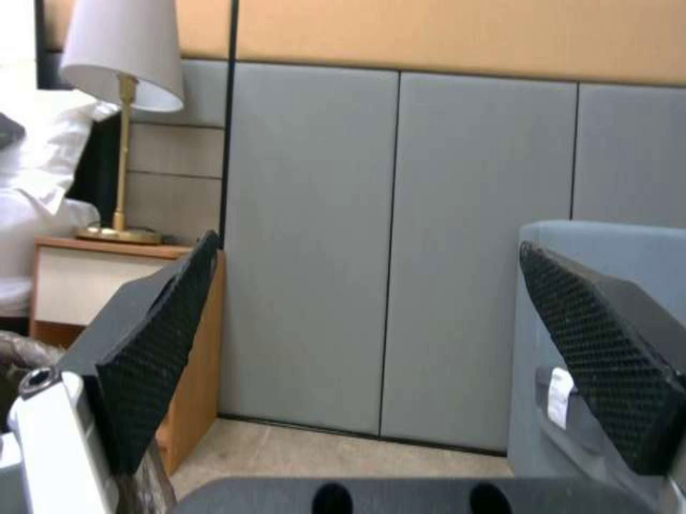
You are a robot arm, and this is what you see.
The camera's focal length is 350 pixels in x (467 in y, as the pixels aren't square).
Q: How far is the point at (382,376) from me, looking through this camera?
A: About 112.4 cm
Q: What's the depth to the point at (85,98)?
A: About 108.9 cm
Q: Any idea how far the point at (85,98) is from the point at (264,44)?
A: About 57.9 cm
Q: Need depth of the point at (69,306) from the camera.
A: About 87.4 cm
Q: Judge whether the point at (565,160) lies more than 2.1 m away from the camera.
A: No
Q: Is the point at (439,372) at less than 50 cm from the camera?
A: No
